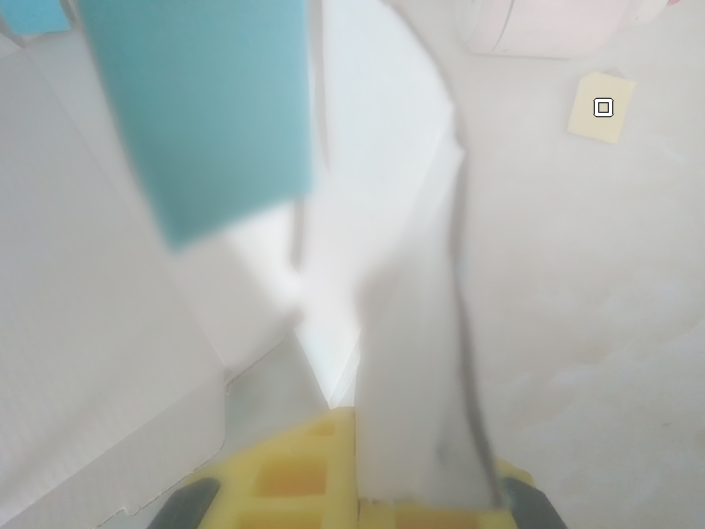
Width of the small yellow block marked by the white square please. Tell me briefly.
Best guess: 2.4 cm.
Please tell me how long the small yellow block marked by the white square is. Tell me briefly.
Best guess, 3.3 cm.
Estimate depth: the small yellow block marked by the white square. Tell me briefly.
It's about 19.5 cm away.
